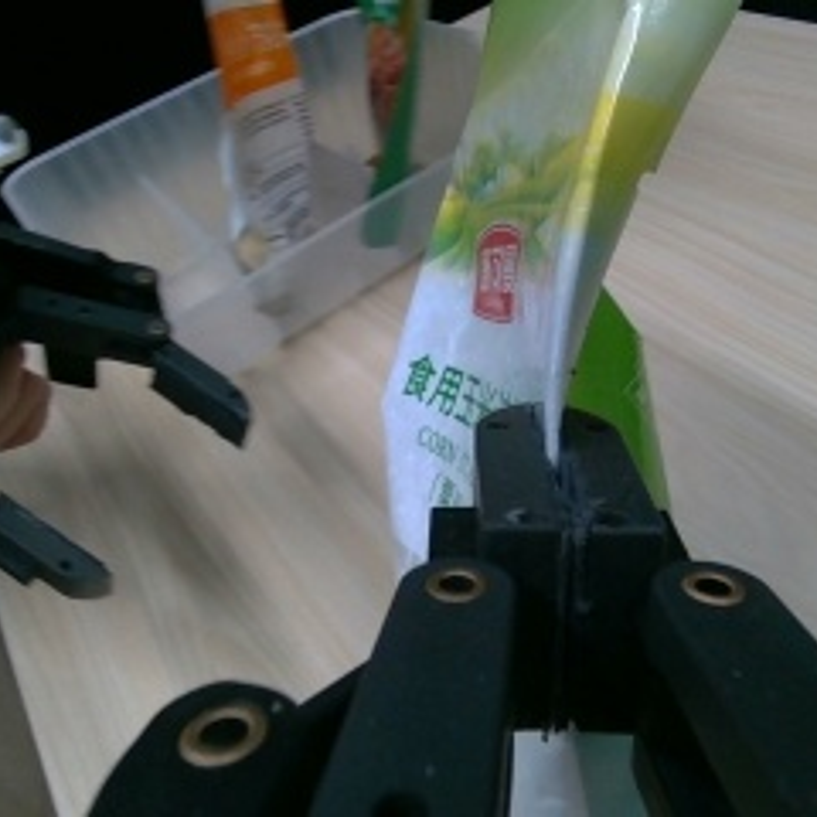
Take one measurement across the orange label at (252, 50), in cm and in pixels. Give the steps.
Real span ~ 3.7 cm
Endpoints: (215, 60), (288, 42)
Span in the image = sqrt((288 - 215)**2 + (60 - 42)**2) = 75 px
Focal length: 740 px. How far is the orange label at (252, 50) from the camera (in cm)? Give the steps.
Depth = focal length * real span / span in the image = 740 * 3.7 / 75 = 36.5 cm
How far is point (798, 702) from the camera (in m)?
0.054
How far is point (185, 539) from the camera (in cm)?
31.5
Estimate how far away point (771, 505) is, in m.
0.264
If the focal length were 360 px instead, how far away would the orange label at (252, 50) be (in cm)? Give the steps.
Depth = focal length * real span / span in the image = 360 * 3.7 / 75 = 17.8 cm
